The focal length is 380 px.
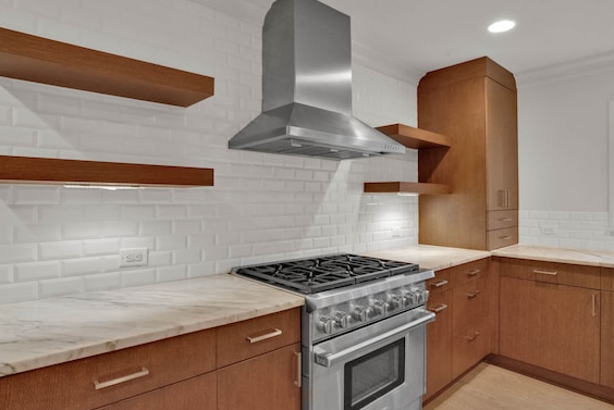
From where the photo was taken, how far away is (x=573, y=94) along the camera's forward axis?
338cm

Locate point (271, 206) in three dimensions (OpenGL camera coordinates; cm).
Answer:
(-23, -1, -247)

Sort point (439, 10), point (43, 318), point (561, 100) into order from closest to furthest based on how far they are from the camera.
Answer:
1. point (43, 318)
2. point (439, 10)
3. point (561, 100)

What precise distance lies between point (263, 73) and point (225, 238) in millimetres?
1071

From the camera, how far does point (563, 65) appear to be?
10.8 ft

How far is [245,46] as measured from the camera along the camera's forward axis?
2345 millimetres

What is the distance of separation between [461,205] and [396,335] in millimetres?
1706

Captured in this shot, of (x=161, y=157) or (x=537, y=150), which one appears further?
(x=537, y=150)

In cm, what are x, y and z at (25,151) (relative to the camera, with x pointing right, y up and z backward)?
(-118, 22, -159)

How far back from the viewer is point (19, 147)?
1581mm

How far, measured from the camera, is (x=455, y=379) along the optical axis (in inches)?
110

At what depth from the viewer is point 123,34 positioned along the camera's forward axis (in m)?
1.87

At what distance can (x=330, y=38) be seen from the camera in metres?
2.33

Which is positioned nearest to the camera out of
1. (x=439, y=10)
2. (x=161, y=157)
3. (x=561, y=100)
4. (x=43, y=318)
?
(x=43, y=318)

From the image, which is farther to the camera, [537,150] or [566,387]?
[537,150]

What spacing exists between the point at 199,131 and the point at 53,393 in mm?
1407

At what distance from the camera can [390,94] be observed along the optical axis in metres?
3.36

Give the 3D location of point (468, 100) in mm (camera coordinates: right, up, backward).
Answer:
(1424, 920, -3294)

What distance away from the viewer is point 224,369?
1.49 m

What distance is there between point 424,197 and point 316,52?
1930 millimetres

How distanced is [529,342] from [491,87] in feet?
6.99

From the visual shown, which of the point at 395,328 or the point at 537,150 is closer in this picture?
the point at 395,328

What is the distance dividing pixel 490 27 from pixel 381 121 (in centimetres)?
104
